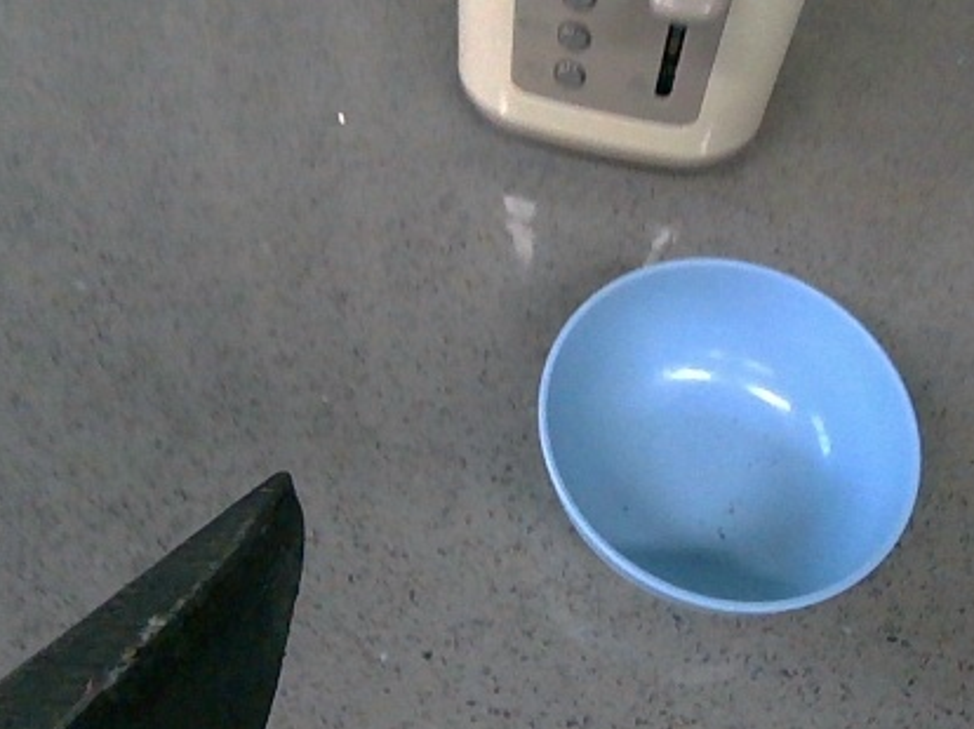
How far is the blue bowl at (730, 440) beyond where the jaws currently end, along the gripper axis?
[1] 22.7 cm
[2] 10.7 cm
[3] 15.6 cm
[4] 7.4 cm
[1]
teleop check: sideways distance from claw to the blue bowl at (730, 440)?
[1] 4.6 cm to the right
[2] 4.6 cm to the left
[1]
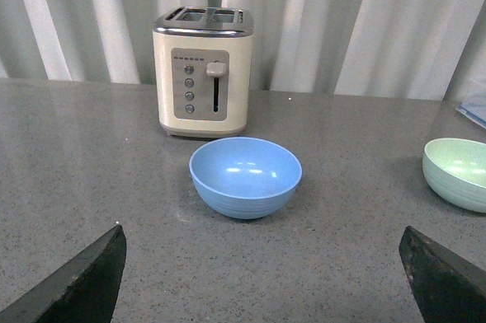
How far is the blue bowl at (244, 176) beyond where the jaws currently end, along the gripper axis?
[1] 48.5 cm
[2] 31.6 cm
[3] 20.6 cm
[2]
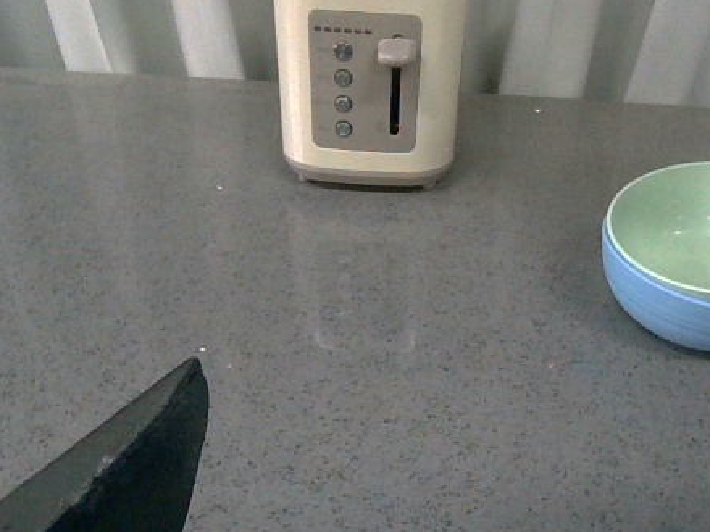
How far is the blue bowl at (694, 323) beyond where the jaws currently end, along the gripper axis?
[1] 41.6 cm
[2] 150.9 cm
[3] 79.2 cm
[4] 21.8 cm
[4]
